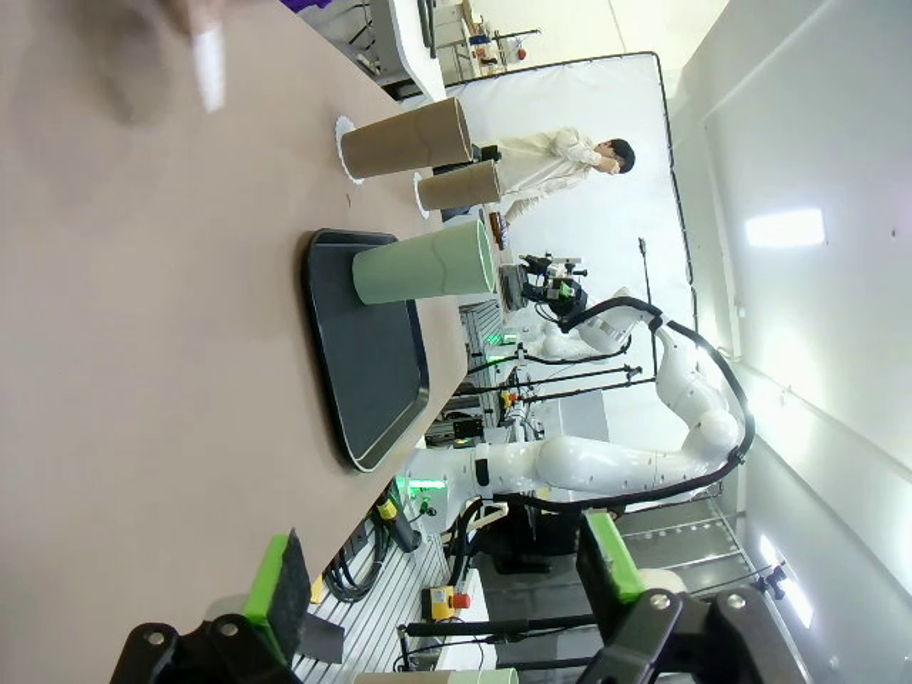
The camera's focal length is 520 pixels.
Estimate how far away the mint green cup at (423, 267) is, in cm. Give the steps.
True span ≈ 6.9 cm
Edge pixels: (420, 236), (426, 297)
Apparent span = sqrt((426 - 420)^2 + (297 - 236)^2) = 61 px
Depth = focal length * true span / apparent span = 520 * 6.9 / 61 = 58.8 cm
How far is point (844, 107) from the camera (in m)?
2.062
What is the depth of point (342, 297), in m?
0.569
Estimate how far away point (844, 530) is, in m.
2.468
